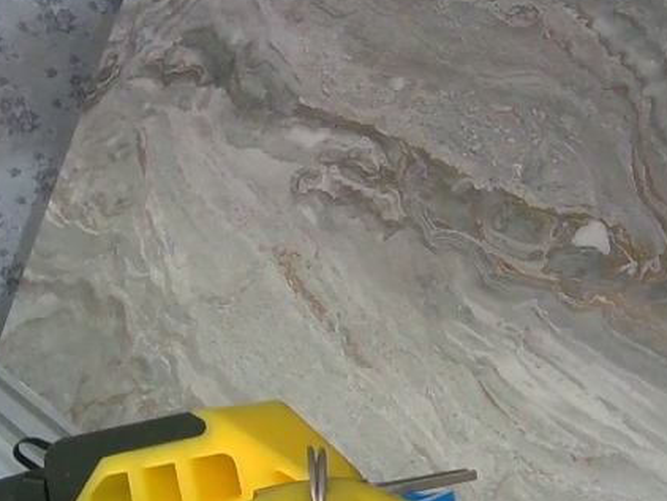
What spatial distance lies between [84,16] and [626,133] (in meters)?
0.584

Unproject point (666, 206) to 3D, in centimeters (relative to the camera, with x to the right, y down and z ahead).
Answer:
(18.6, -2.5, 35.2)

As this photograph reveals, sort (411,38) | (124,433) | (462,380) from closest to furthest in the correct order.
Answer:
(124,433) < (462,380) < (411,38)

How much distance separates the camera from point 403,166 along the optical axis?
1.447 feet

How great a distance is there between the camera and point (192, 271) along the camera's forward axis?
0.523 meters

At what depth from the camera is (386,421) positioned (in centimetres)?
40.7

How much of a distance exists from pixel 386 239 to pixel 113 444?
1.035 feet

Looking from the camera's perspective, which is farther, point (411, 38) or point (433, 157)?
point (411, 38)

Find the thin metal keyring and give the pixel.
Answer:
[315, 473]

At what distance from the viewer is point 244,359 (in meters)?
0.475

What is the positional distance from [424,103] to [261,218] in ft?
0.506

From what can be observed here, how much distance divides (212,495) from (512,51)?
0.369 meters

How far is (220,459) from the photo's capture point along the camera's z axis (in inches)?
5.44

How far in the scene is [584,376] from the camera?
0.353 metres

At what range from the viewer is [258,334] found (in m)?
0.474

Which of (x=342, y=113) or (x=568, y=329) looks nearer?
(x=568, y=329)

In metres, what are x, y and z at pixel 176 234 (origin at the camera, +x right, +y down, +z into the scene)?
(-0.139, -0.014, 0.542)

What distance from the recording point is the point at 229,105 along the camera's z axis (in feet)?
1.774
